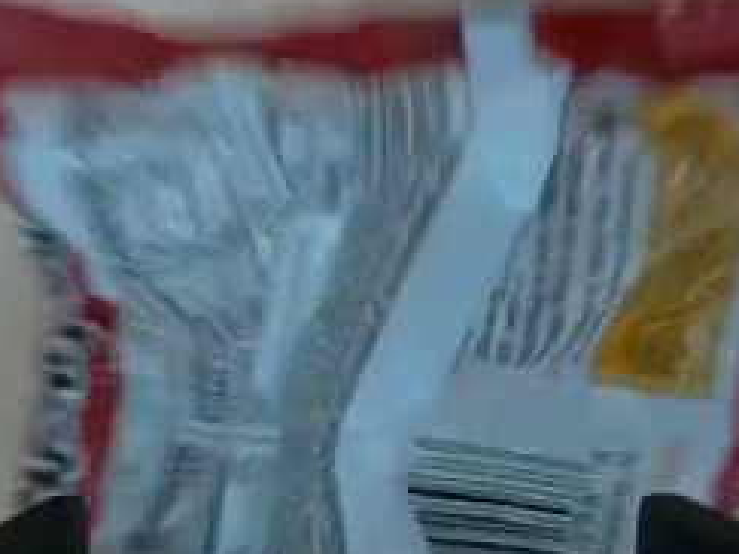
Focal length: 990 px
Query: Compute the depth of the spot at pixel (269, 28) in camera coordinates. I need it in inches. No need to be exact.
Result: 5in
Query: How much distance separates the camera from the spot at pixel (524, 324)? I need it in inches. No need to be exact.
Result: 5in
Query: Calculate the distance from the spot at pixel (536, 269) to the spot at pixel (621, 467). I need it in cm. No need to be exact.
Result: 3cm
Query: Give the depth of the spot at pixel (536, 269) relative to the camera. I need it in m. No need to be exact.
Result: 0.12m
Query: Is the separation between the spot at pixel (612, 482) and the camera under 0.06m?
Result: no
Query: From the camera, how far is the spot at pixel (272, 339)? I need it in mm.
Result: 118mm
